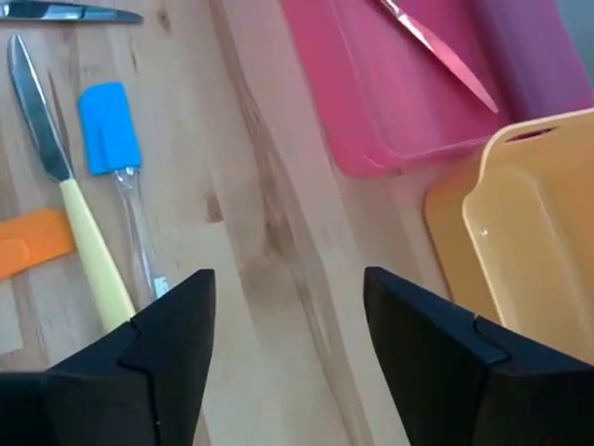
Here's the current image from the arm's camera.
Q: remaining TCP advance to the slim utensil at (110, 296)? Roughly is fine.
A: 11 cm
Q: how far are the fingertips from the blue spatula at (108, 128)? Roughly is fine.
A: 20 cm
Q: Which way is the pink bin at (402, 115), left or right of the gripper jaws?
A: right
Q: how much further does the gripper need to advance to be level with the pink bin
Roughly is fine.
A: 23 cm
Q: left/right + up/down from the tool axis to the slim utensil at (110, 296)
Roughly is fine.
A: left: 10 cm, down: 7 cm
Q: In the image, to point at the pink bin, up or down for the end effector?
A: up
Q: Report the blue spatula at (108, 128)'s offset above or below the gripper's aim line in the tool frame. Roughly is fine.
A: up: 2 cm
